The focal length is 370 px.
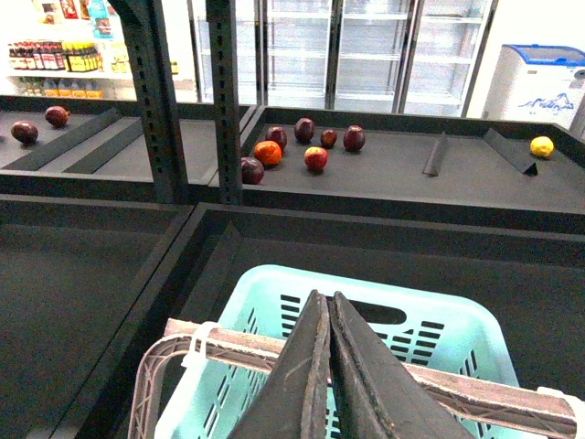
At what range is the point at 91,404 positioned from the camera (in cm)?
43.5

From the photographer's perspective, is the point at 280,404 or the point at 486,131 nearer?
the point at 280,404

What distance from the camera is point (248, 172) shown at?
1029 millimetres

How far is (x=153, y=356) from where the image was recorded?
0.750 feet

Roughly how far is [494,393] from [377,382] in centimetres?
17.0

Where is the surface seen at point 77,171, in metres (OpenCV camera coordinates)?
(-0.675, -0.165, 1.138)

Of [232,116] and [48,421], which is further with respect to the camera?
[232,116]

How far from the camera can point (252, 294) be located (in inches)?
17.05

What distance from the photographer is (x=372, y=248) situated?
0.818 m

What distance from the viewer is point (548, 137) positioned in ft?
4.814

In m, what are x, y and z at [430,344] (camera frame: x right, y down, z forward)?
(0.166, 0.145, 0.437)

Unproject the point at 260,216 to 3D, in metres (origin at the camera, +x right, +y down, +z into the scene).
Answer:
(-0.071, -0.017, 0.814)

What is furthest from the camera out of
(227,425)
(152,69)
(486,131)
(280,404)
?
(486,131)

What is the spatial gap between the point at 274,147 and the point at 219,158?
1.444 ft

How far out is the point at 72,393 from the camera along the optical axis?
447 millimetres

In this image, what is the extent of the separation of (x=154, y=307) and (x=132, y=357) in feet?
0.279

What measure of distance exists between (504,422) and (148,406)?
8.21 inches

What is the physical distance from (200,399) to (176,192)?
60.7 cm

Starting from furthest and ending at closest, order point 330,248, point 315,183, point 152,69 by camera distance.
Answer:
point 315,183 > point 330,248 > point 152,69

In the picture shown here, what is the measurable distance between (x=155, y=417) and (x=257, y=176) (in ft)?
2.768

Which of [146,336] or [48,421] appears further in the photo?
[146,336]

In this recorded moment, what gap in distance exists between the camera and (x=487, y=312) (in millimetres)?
391

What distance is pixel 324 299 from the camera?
0.095m
